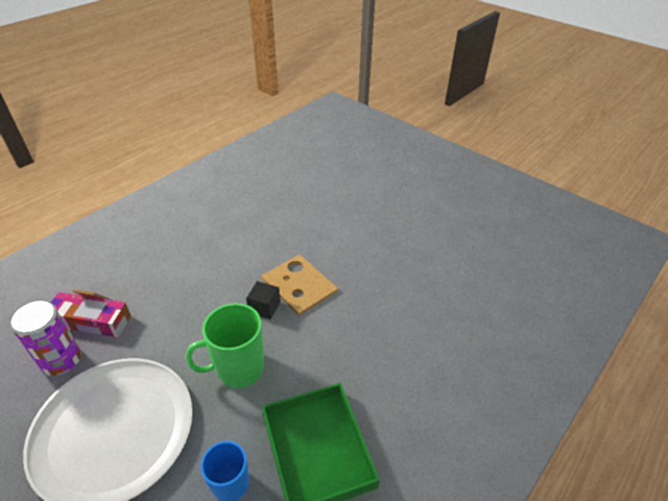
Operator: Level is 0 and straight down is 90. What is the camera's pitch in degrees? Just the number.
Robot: 44
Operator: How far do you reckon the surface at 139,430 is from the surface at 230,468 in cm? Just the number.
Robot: 15.8
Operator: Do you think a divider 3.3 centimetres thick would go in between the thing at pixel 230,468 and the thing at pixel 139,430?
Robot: Yes.
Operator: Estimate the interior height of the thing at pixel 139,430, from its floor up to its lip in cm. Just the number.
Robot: 1.4
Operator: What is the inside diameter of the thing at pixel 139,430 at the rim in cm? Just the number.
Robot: 23.3
